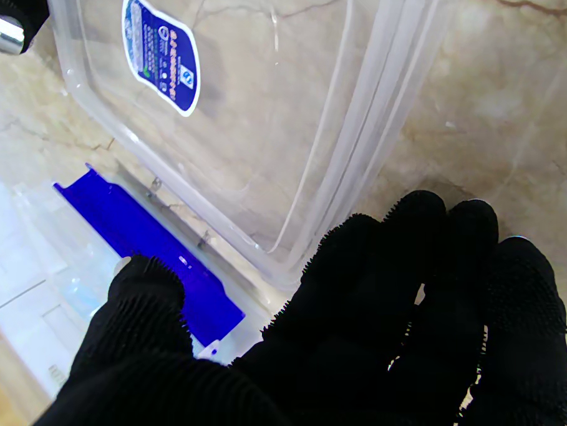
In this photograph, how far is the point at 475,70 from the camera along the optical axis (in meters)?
0.090

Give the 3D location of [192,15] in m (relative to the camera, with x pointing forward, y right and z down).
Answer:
(0.154, -0.039, -0.085)

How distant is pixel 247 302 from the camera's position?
0.225 metres

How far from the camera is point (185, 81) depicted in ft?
0.580

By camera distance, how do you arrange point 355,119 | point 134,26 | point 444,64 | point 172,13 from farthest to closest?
point 134,26, point 172,13, point 355,119, point 444,64

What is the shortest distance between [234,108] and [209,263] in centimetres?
11.2

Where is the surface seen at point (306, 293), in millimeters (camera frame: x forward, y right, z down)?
(105, 7, 25)

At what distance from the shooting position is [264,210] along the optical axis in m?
0.178

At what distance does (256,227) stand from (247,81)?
0.075 meters

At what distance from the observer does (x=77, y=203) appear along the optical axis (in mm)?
229

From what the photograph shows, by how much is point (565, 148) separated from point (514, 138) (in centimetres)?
1.2

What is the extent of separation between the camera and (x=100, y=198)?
230 mm

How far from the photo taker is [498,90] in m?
0.088

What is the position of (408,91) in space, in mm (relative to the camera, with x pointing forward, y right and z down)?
(105, 39, -37)

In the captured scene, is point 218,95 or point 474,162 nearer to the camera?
point 474,162

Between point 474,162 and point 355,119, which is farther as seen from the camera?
point 355,119

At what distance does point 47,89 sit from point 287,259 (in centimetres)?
27.6

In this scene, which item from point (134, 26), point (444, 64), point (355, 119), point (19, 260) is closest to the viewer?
point (444, 64)

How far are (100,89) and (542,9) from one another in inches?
9.87

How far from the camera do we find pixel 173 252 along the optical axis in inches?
8.25

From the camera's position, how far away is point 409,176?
11.6cm

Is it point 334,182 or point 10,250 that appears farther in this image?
point 10,250

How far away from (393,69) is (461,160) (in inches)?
1.37
